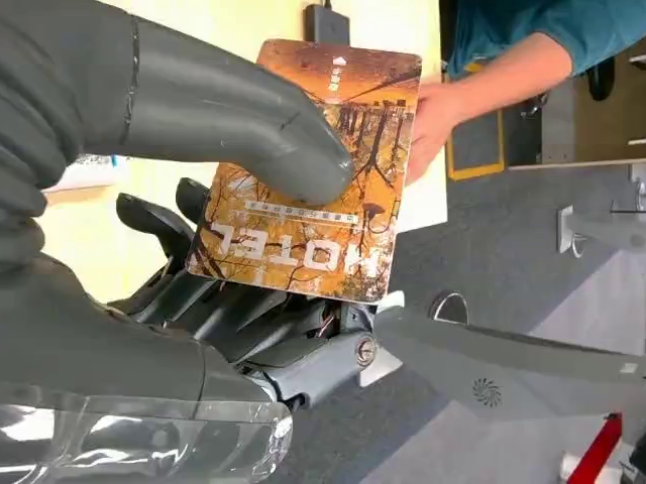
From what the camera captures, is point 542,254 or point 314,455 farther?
point 542,254

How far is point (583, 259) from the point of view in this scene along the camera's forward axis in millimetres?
3897

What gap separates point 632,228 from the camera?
9.728 ft

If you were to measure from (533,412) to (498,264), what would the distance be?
1466 mm

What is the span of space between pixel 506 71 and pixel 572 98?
2487 mm

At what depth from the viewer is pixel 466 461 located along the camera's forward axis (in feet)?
7.892

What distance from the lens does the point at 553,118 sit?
8.931 feet

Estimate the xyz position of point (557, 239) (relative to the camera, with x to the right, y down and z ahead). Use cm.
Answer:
(184.9, -1.9, 333.7)

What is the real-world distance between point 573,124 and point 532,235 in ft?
2.502

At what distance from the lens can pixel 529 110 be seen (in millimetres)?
2735

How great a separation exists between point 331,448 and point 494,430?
151.7cm

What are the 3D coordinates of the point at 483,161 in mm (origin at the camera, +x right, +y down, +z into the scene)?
(887, -441, 2361)

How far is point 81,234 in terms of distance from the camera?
0.294 m

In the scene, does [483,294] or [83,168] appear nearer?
[83,168]

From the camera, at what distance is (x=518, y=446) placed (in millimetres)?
2953

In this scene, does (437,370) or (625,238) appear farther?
(625,238)

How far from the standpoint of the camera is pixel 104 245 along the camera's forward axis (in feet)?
0.998

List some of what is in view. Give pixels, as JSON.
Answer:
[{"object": "card", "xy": [327, 236]}]
